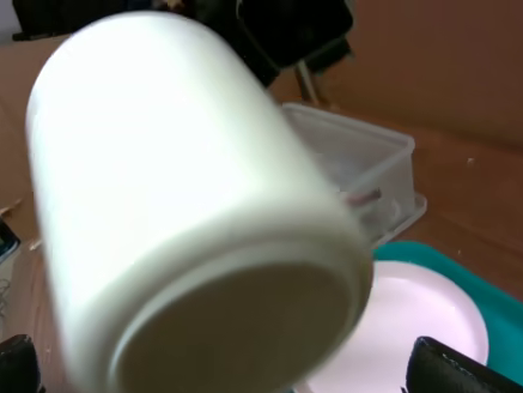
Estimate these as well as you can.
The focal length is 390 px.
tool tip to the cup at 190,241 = 4.8 centimeters.
